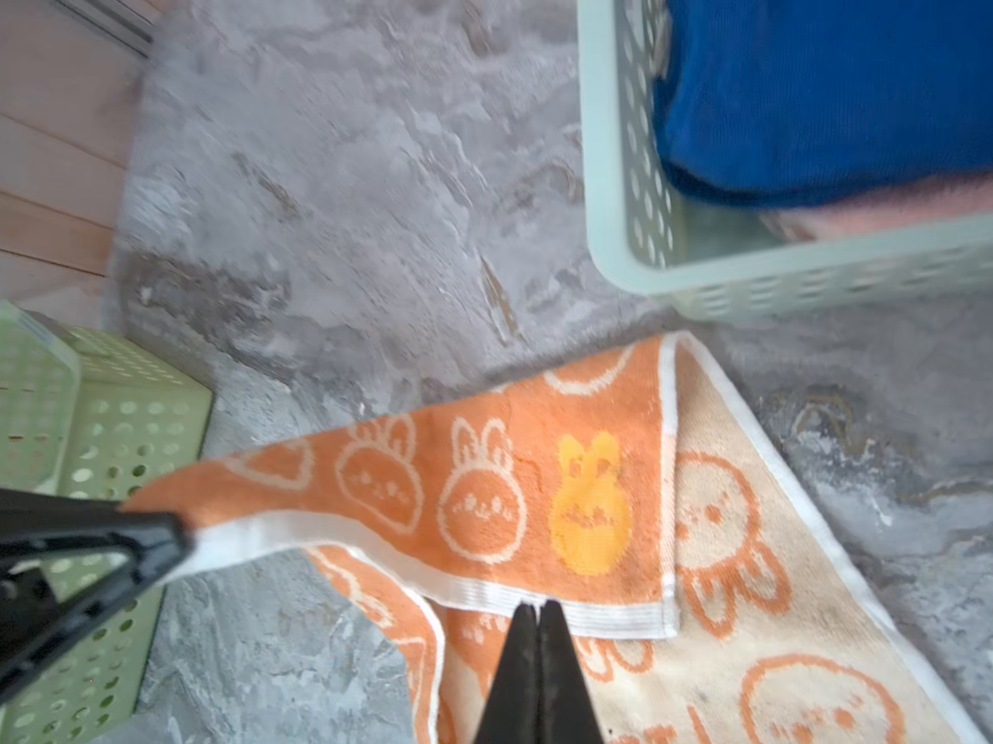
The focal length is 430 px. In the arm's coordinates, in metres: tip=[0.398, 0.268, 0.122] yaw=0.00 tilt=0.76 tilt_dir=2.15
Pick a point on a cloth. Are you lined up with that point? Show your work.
Cloth: at (786, 681)
Spot straight below the gripper: (643, 539)
Offset right in the image ≈ 0.050 m
Offset up in the image ≈ -0.045 m
Image right, in the arm's axes = (cos(yaw), sin(yaw)) = (cos(0.00), sin(0.00)) = (1.000, 0.000)
Image up, in the arm's axes = (-sin(yaw), cos(yaw)) = (0.000, 1.000)
Move = offset right · image right + offset up · image up = 0.050 · (1.000, 0.000) + (-0.045) · (0.000, 1.000) = (0.050, -0.045) m
New position = tip + move = (0.398, 0.268) + (0.050, -0.045) = (0.448, 0.223) m
Distance to move = √(0.050² + (-0.045)²) = 0.067 m
Lined up (within 0.02 m)? 0.067 ≥ 0.02, so no
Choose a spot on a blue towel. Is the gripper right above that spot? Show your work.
Blue towel: at (821, 100)
Spot straight below the gripper: (643, 539)
Offset right in the image ≈ 0.073 m
Offset up in the image ≈ 0.142 m
Image right, in the arm's axes = (cos(yaw), sin(yaw)) = (cos(0.00), sin(0.00)) = (1.000, 0.000)
Image up, in the arm's axes = (-sin(yaw), cos(yaw)) = (0.000, 1.000)
Move = offset right · image right + offset up · image up = 0.073 · (1.000, 0.000) + 0.142 · (0.000, 1.000) = (0.073, 0.142) m
New position = tip + move = (0.398, 0.268) + (0.073, 0.142) = (0.471, 0.410) m
Distance to move = √(0.073² + 0.142²) = 0.160 m
Lined up (within 0.02 m)? 0.160 ≥ 0.02, so no
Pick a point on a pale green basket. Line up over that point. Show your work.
Pale green basket: at (85, 420)
Spot straight below the gripper: (643, 539)
Offset right in the image ≈ -0.343 m
Offset up in the image ≈ 0.055 m
Image right, in the arm's axes = (cos(yaw), sin(yaw)) = (cos(0.00), sin(0.00)) = (1.000, 0.000)
Image up, in the arm's axes = (-sin(yaw), cos(yaw)) = (0.000, 1.000)
Move = offset right · image right + offset up · image up = -0.343 · (1.000, 0.000) + 0.055 · (0.000, 1.000) = (-0.343, 0.055) m
New position = tip + move = (0.398, 0.268) + (-0.343, 0.055) = (0.055, 0.323) m
Distance to move = √((-0.343)² + 0.055²) = 0.347 m
Lined up already (within 0.02 m)? 0.347 ≥ 0.02, so no
